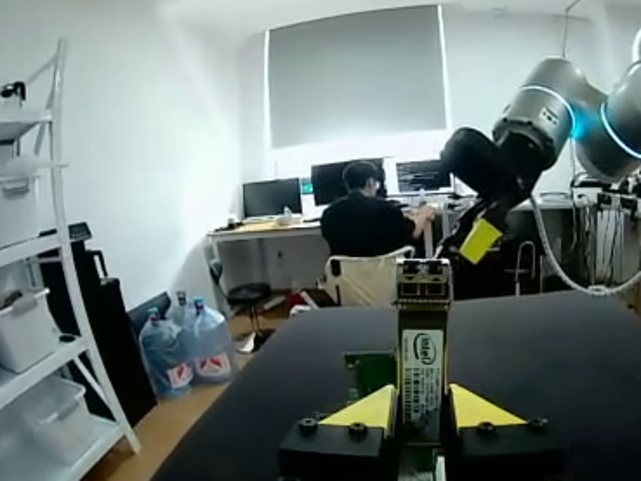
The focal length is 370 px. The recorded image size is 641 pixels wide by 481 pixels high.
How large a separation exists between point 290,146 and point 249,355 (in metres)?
1.874

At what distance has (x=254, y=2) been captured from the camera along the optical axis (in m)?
2.782

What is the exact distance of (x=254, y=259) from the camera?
11.119 feet

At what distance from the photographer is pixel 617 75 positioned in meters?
2.110

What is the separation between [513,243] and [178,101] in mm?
2625

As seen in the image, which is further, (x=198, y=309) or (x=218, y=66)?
(x=218, y=66)

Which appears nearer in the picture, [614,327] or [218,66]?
[614,327]

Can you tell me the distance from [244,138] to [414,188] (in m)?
1.713

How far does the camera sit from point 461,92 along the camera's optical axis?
269.9 centimetres

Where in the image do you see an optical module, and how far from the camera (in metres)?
(421,346), 0.120 metres

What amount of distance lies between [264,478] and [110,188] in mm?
2152

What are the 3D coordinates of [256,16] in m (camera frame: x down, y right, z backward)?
(-2.087, -0.746, -2.991)

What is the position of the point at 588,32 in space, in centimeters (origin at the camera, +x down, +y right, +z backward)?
(-194.8, 221.4, -221.4)

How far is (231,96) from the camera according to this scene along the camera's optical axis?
3231 mm

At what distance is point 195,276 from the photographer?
2.695 m

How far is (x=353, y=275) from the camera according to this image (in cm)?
181.1

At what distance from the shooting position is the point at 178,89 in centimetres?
254.1

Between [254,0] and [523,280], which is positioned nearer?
[523,280]
